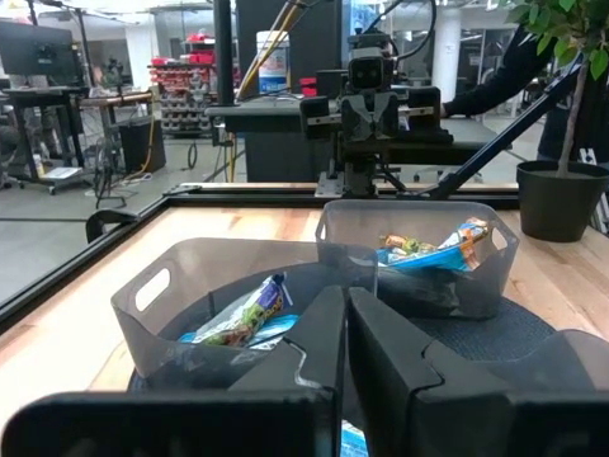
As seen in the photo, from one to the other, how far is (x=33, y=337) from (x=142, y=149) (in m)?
3.65

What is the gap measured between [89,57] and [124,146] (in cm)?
106.8

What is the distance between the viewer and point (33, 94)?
351.3 centimetres

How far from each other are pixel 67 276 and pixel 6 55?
363.5 centimetres

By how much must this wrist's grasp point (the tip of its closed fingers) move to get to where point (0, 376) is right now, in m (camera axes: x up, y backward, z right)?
(-0.129, -0.301, -0.318)

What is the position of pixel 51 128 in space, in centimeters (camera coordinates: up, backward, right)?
(91.7, -377.4, -233.1)

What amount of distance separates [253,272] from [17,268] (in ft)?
7.03

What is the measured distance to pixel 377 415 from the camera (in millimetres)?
74

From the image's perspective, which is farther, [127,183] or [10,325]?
[127,183]

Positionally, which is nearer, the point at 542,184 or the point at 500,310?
the point at 500,310

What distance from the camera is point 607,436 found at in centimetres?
3.5

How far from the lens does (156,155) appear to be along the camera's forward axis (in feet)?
12.33

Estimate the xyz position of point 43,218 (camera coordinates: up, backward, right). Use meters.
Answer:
(0.061, -2.645, -1.685)

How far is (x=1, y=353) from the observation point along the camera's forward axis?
44.1 centimetres

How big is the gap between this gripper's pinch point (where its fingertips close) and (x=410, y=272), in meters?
0.37

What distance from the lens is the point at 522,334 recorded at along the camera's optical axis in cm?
44.1

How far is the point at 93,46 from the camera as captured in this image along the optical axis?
4.06 metres

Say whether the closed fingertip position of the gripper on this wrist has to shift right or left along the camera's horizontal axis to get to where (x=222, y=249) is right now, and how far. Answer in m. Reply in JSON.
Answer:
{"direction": "left", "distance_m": 0.104}

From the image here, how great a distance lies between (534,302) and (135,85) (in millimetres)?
4530

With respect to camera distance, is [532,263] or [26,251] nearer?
[532,263]

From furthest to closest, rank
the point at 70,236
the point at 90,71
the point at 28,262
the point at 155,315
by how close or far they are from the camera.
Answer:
the point at 90,71, the point at 70,236, the point at 28,262, the point at 155,315

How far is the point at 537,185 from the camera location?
0.65 metres

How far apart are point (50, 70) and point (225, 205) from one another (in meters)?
3.59

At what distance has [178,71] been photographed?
13.391 ft

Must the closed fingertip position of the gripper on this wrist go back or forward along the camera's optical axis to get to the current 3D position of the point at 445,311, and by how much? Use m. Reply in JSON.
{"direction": "forward", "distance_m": 0.358}

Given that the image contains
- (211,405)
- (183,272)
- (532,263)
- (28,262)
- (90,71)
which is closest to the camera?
(211,405)

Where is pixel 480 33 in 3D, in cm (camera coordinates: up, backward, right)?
(155.4, -325.9, 140.2)
